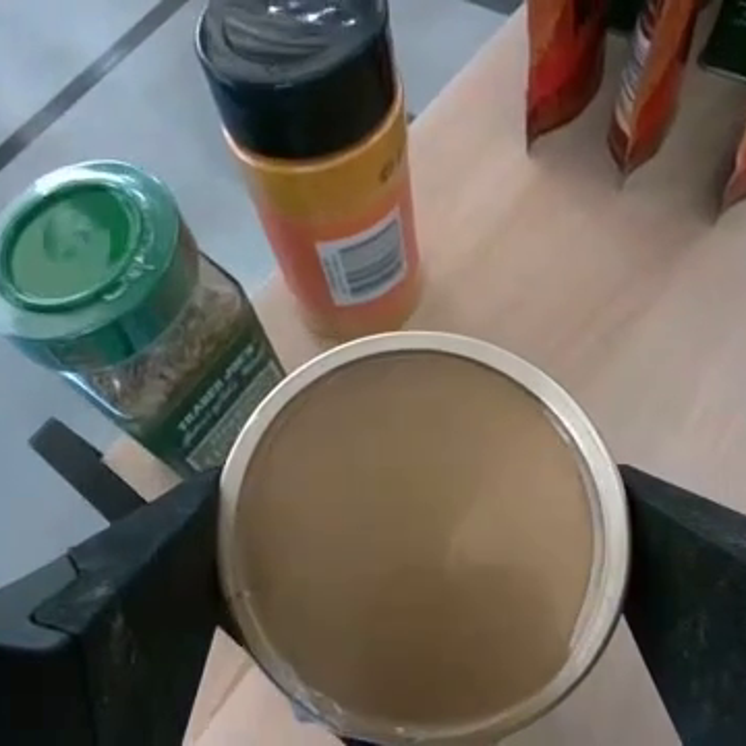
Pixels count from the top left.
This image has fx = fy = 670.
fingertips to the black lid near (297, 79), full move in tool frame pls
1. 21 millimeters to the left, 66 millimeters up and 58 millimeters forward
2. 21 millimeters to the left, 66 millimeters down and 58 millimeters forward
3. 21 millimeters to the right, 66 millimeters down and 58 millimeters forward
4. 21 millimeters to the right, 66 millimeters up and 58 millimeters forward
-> 1. 21 millimeters to the left, 66 millimeters up and 58 millimeters forward
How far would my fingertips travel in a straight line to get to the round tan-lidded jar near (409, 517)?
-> 10 millimeters
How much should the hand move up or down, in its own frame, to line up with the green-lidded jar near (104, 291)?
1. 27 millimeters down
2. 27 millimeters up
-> 2. 27 millimeters up
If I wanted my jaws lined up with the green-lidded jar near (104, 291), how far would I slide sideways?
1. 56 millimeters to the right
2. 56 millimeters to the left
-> 2. 56 millimeters to the left
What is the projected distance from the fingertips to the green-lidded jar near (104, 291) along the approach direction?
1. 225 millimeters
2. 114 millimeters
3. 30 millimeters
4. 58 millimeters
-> 3. 30 millimeters
